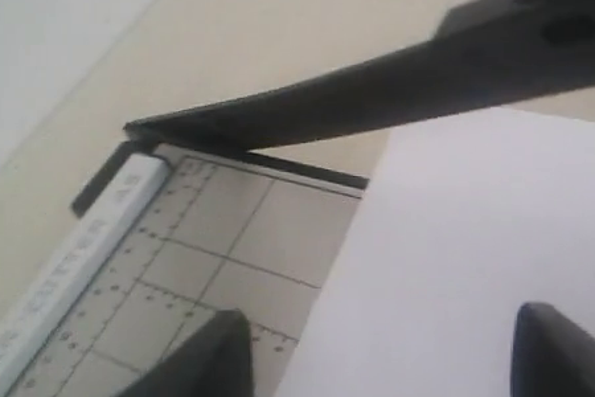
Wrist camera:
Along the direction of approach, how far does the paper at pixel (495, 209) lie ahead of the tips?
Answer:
118 mm
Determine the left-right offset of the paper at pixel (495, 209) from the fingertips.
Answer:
39 mm right
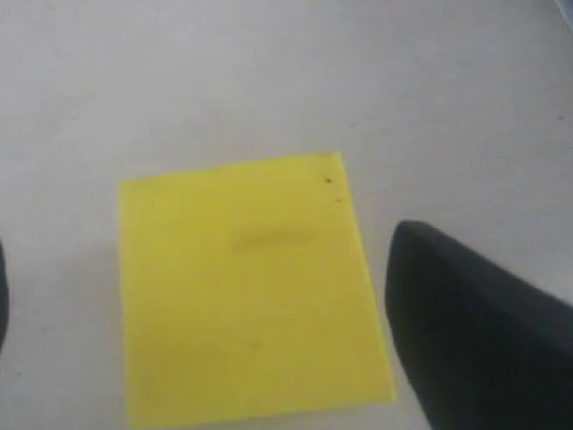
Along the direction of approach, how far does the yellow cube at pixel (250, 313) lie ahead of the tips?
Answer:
21 mm
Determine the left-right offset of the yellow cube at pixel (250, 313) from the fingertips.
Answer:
11 mm right
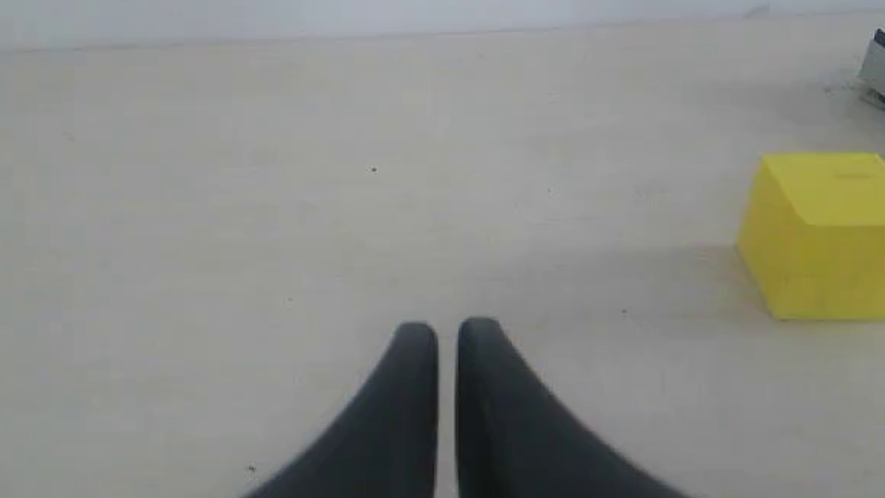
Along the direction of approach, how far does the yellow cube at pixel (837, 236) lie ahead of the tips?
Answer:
216 mm
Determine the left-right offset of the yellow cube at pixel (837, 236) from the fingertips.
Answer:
176 mm right
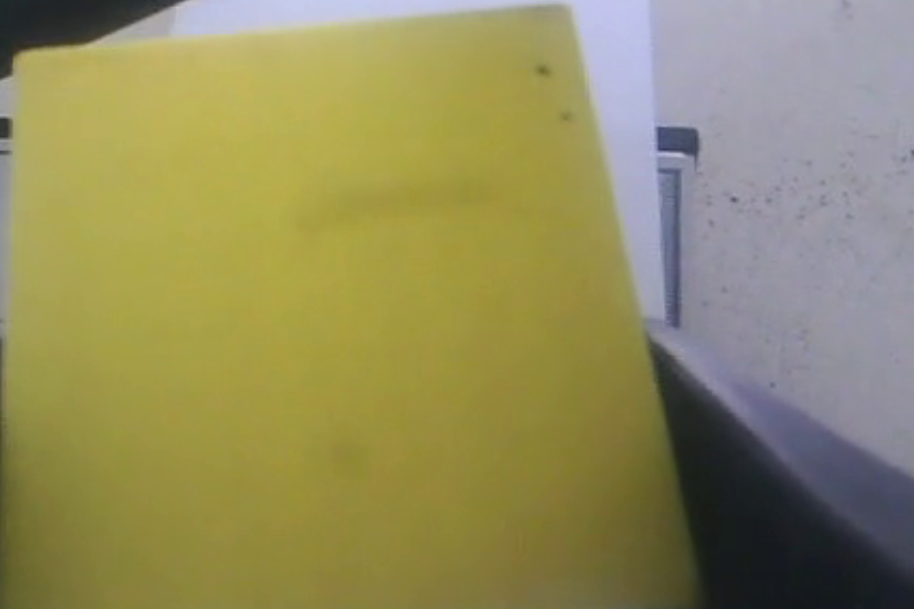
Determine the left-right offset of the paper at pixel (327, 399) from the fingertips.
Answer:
2 mm left
